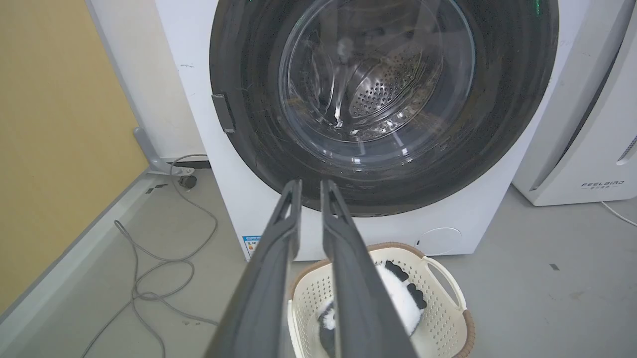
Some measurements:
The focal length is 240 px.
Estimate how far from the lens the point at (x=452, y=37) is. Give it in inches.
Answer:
about 14.1 in
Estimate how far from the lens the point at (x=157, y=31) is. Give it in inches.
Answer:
about 31.3 in
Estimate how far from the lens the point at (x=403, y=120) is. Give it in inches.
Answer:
about 18.2 in
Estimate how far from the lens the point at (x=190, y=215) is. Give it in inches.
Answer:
about 35.1 in
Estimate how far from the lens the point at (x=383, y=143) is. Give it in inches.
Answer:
about 18.9 in
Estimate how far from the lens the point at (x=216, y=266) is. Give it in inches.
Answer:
about 27.8 in
